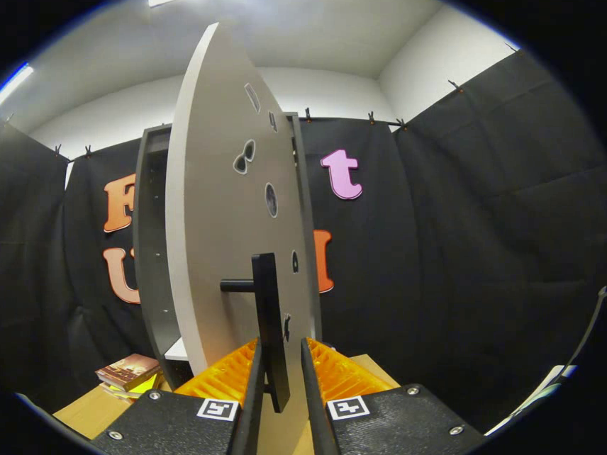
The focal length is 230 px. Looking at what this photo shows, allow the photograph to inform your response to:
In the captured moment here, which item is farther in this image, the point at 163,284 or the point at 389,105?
the point at 389,105

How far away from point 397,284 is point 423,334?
1.222 feet

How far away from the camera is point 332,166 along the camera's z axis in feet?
3.707

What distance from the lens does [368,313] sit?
103.7cm

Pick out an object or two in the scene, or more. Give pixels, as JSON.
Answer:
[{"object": "cabinet door", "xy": [228, 213]}, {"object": "door handle", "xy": [270, 319]}]

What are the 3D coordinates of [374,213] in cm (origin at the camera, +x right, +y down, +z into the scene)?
(35.4, -8.2, 111.5)

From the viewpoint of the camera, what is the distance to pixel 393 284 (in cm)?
106.3

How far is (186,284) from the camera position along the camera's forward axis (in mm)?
112

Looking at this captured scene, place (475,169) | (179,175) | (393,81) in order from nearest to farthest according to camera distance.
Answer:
(179,175)
(475,169)
(393,81)

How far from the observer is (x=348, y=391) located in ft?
0.229

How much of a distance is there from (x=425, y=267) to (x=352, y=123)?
0.984 meters

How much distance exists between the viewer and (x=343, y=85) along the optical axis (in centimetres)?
180.9

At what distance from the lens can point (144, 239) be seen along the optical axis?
0.433 metres

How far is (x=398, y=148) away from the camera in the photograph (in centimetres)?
122.2

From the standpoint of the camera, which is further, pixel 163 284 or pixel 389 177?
pixel 389 177

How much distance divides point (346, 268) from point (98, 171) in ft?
4.870

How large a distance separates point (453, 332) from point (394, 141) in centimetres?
121.3

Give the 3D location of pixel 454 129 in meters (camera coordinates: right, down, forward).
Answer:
(0.737, -0.554, 0.848)
